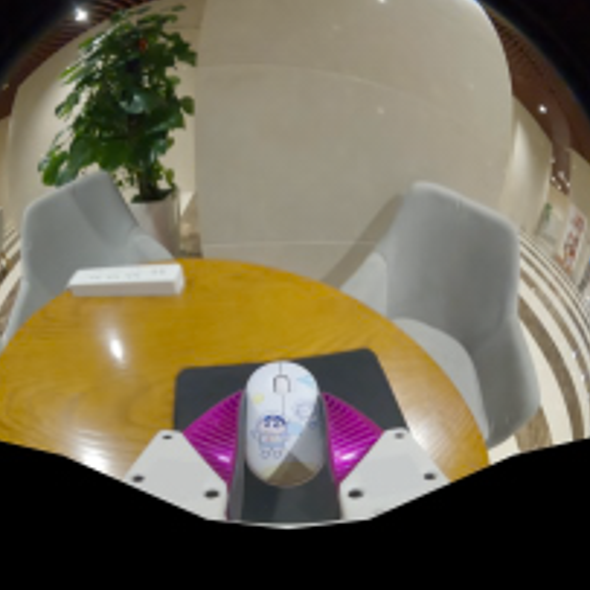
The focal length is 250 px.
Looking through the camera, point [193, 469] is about 3 inches away.
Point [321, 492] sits 7 inches from the camera.
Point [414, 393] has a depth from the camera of 11 inches.
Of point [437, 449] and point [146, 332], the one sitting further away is point [146, 332].
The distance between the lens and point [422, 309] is 33 inches.
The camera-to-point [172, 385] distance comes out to 10 inches.
